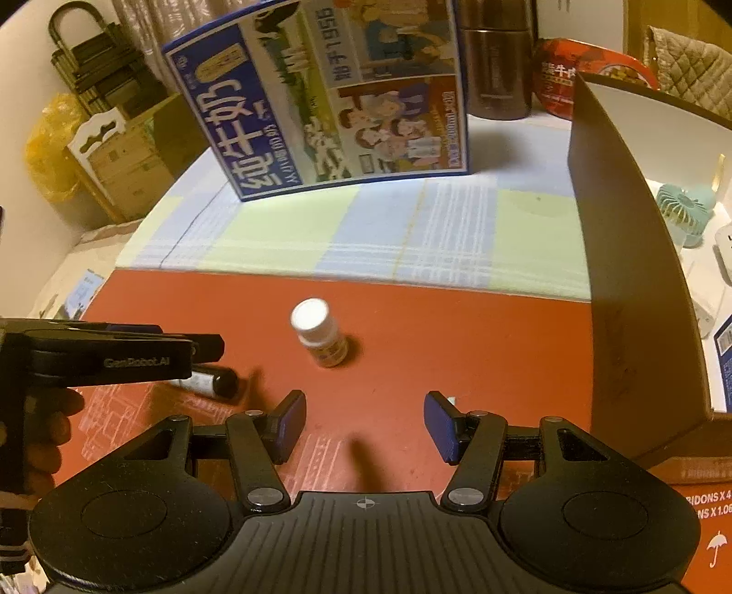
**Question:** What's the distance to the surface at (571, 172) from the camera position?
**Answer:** Approximately 299 mm.

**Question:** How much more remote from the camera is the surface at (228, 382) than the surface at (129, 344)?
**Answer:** Approximately 103 mm.

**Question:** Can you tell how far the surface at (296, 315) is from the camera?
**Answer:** Approximately 213 mm.

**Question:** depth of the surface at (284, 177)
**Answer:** Approximately 358 mm.

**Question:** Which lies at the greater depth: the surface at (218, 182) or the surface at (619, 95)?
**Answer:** The surface at (218, 182).

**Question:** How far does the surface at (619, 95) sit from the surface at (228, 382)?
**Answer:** Approximately 448 mm.

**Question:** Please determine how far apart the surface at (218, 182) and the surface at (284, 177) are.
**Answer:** Approximately 158 mm.

